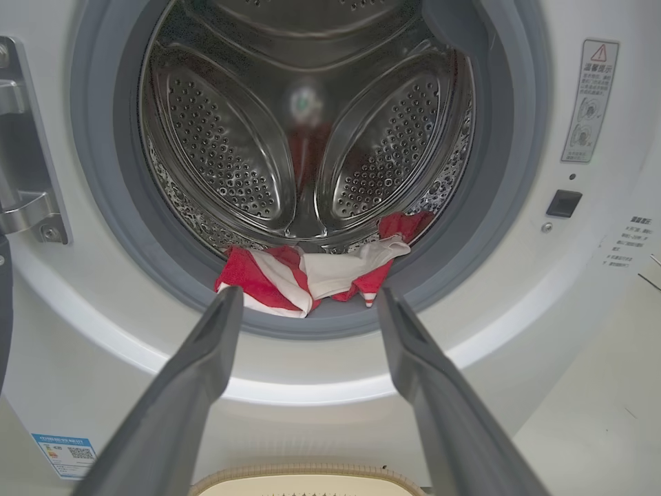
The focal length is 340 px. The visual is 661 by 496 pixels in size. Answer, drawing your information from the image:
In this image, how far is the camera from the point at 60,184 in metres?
0.235

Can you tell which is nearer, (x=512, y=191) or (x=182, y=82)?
(x=512, y=191)

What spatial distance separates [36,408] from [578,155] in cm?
54.3

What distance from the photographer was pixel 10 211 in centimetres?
20.6

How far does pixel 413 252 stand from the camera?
0.329 m

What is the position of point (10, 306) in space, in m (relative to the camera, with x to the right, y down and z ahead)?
(-0.216, 0.039, 0.211)

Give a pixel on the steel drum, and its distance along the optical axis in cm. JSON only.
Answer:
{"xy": [301, 138], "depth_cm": 55.5}

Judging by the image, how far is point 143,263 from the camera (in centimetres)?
26.8

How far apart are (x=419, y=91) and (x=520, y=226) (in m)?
0.339

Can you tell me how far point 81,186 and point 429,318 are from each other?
311mm

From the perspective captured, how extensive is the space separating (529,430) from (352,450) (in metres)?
0.480

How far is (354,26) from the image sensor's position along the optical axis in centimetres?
46.9

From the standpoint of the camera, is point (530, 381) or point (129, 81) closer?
point (129, 81)

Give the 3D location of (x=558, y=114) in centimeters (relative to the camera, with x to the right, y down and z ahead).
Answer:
(15.8, -9.2, 23.9)

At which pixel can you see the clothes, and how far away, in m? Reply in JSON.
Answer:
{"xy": [287, 272], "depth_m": 0.333}

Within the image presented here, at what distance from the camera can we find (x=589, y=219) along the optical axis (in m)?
0.274

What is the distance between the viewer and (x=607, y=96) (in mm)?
233

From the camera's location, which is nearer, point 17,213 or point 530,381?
point 17,213

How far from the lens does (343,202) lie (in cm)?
62.8
